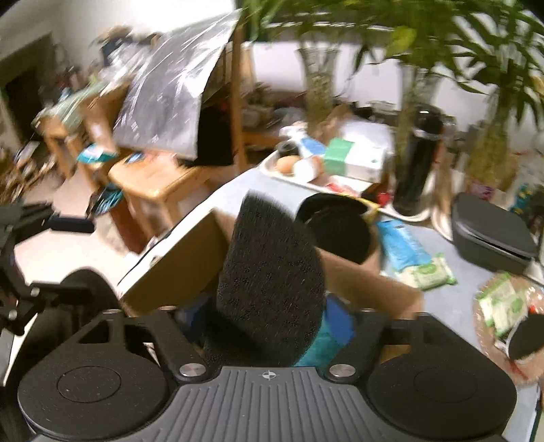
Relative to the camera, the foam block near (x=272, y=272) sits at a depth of 0.125 metres.
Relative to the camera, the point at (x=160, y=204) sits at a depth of 0.725 metres.
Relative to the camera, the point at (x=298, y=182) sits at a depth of 0.583 metres.
